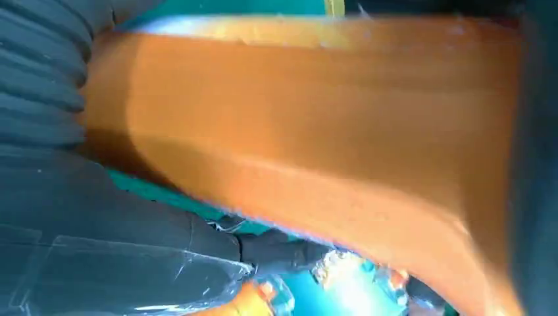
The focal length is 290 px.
**Find the distance between point [256, 287] and the camera.**
~29.2 centimeters

**What depth does the camera see point [247, 293] at?**
~28.6 centimeters

**How far is point [256, 287] located from point [247, 293]?**
~1.2 centimeters

**Say the depth of point [249, 286].**
~28.9 centimeters

